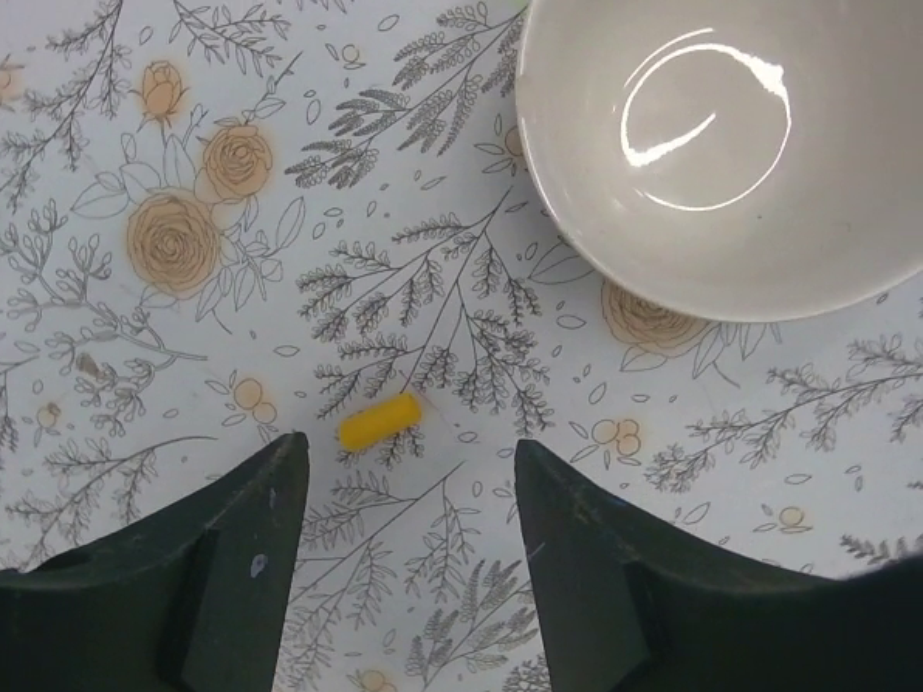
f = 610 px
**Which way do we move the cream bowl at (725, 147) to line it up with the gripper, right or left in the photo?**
Left.

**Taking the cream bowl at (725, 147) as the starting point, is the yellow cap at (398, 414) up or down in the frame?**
Down.

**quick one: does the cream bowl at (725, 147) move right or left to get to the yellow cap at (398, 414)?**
Left.

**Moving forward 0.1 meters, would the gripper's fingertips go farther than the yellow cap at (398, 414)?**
Yes.

